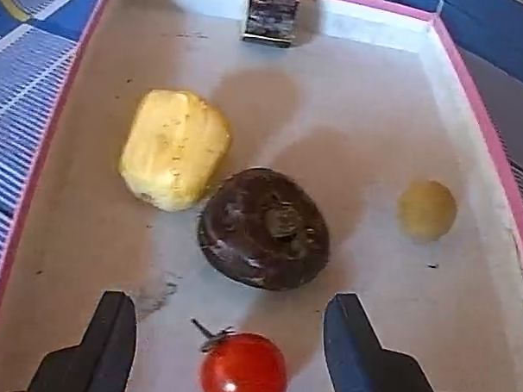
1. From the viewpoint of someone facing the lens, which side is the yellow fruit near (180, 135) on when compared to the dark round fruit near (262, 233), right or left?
Right
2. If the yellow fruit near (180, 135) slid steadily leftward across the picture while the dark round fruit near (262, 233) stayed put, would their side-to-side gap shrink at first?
No
